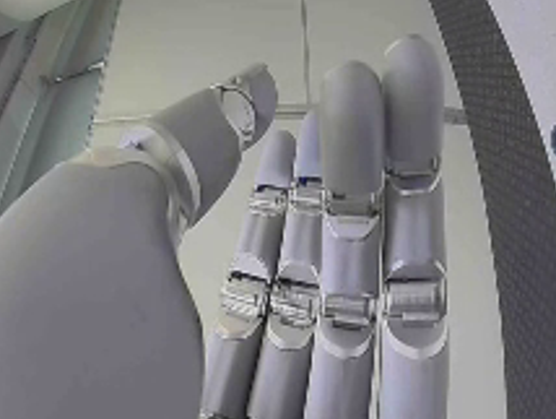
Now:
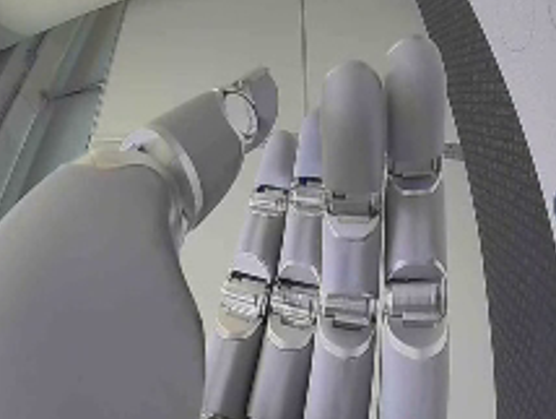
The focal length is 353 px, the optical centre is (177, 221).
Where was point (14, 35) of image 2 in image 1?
[12, 21]
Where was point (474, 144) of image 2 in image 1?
[474, 95]
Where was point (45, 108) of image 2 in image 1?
[46, 91]
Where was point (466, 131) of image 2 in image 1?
[466, 84]
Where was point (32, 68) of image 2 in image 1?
[32, 53]
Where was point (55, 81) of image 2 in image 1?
[56, 65]
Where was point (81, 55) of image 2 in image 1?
[81, 38]
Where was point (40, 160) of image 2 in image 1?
[43, 143]
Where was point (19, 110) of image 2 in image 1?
[20, 96]
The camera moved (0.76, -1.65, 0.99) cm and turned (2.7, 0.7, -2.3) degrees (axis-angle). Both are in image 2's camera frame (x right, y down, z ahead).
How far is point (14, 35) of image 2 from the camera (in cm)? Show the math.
Same point in image 1: (12, 21)
Lens distortion: too large to triangulate
Depth by eye ≈ 157.8 cm
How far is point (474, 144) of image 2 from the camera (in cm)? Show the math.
Same point in image 1: (474, 95)
Lens distortion: too large to triangulate
Depth by eye ≈ 29.2 cm
